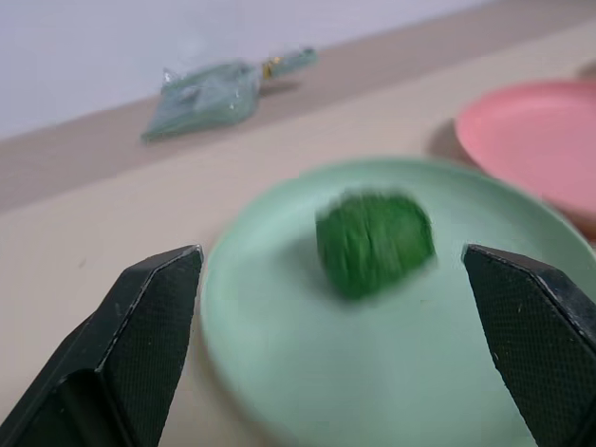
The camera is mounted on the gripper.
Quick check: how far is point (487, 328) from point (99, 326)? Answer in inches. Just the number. 3.4
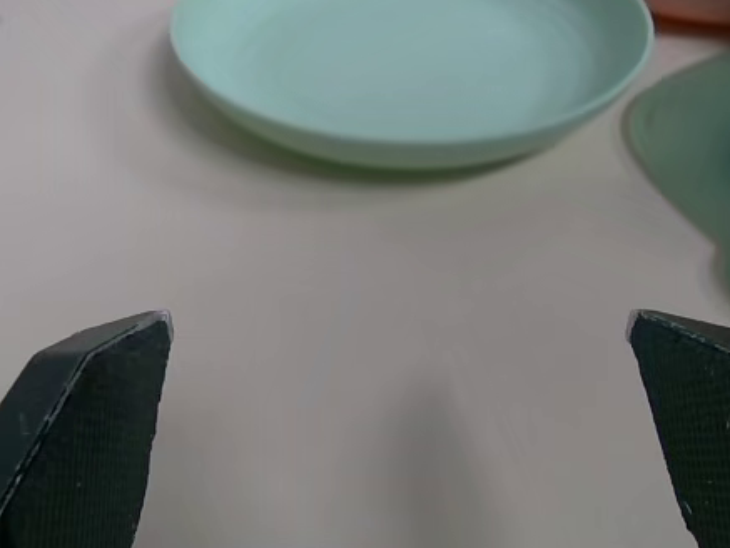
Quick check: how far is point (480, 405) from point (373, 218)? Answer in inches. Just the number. 3.0
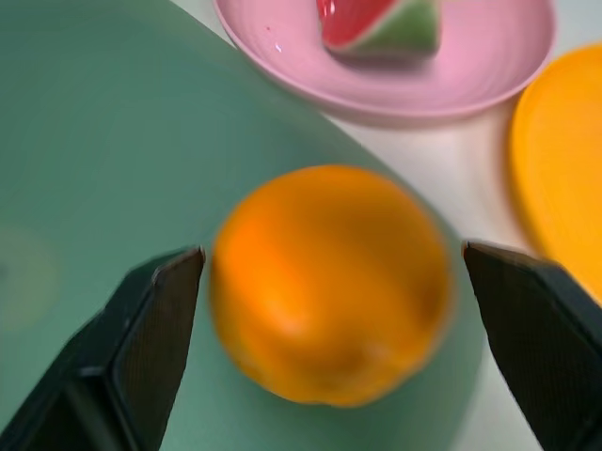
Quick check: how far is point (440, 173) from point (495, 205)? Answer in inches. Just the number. 1.2
